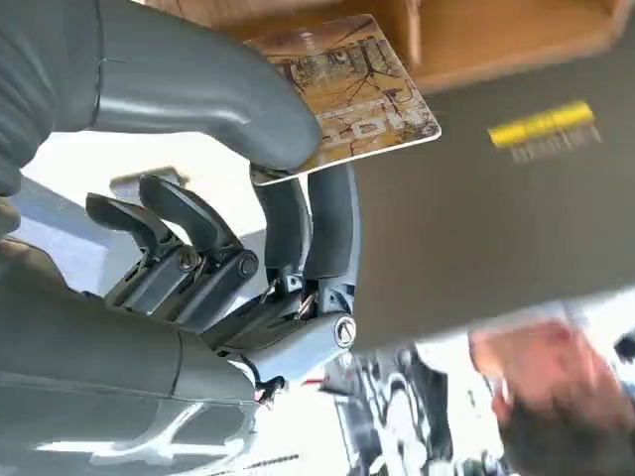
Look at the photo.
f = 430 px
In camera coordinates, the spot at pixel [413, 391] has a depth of 194.5 centimetres.
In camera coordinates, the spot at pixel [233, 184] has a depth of 50.6 centimetres.
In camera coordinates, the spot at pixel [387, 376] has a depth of 201.6 centimetres.
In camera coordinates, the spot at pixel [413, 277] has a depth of 28.8 centimetres.
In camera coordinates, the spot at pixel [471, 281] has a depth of 27.4 centimetres.
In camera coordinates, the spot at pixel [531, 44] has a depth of 20.5 centimetres.
